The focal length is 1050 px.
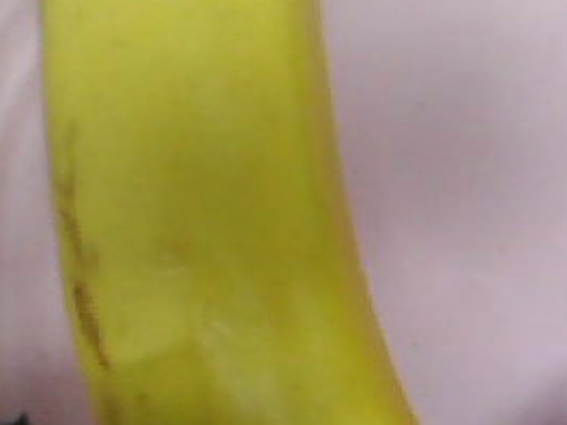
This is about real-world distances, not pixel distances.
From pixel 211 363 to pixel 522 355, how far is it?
0.07m

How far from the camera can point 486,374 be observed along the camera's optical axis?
17.1 centimetres

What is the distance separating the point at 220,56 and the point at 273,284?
2.9 cm

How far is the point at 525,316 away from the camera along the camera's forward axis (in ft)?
0.57

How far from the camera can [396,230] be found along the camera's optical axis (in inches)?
6.93

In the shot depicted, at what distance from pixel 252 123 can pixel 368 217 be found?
0.158 feet

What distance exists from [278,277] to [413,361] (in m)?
0.05

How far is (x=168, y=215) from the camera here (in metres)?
0.13

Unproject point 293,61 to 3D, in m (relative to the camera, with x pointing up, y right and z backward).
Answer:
(0.019, 0.001, -0.138)

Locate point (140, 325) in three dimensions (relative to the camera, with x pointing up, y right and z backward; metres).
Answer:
(-0.014, -0.017, -0.128)

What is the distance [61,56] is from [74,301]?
31 mm

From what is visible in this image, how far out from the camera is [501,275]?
17.5 centimetres

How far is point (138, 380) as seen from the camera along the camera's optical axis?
12.8cm

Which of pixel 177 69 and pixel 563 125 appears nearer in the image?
pixel 177 69

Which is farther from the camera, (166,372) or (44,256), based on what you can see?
(44,256)

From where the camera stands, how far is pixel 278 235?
130mm

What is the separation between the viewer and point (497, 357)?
0.17m

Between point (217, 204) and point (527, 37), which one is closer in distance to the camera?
point (217, 204)

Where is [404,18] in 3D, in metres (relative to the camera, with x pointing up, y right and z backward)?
(0.033, 0.021, -0.183)

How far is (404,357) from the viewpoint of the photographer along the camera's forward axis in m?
0.17
